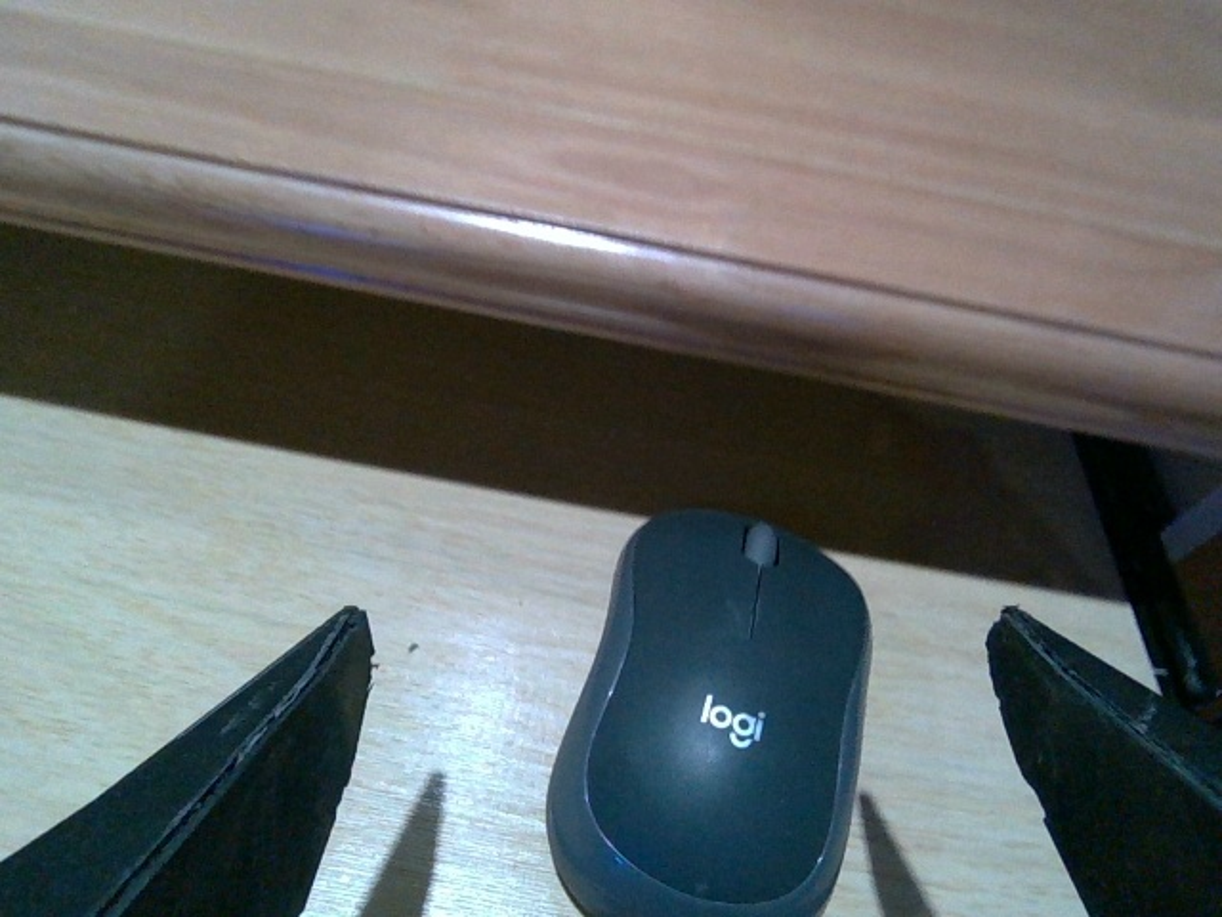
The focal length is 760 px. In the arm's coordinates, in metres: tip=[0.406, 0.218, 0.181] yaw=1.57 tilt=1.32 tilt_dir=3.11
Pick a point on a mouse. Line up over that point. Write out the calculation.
Mouse: pixel (716, 734)
Going straight down, the gripper lands at: (629, 776)
Error right in the image ~ 0.015 m
Error up in the image ~ 0.007 m
Image right, in the arm's axes = (cos(yaw), sin(yaw)) = (cos(1.57), sin(1.57)) = (0.001, 1.000)
Image up, in the arm's axes = (-sin(yaw), cos(yaw)) = (-1.000, 0.001)
Move = error right * image right + error up * image up = 0.015 * (0.001, 1.000) + 0.007 * (-1.000, 0.001) = (-0.007, 0.015) m
Goal = tip + move = (0.406, 0.218) + (-0.007, 0.015) = (0.399, 0.233) m
Distance to move = sqrt((-0.007)**2 + 0.015**2) = 0.017 m
Lined up before the move (within 0.02 m)? 0.017 < 0.02, so yes
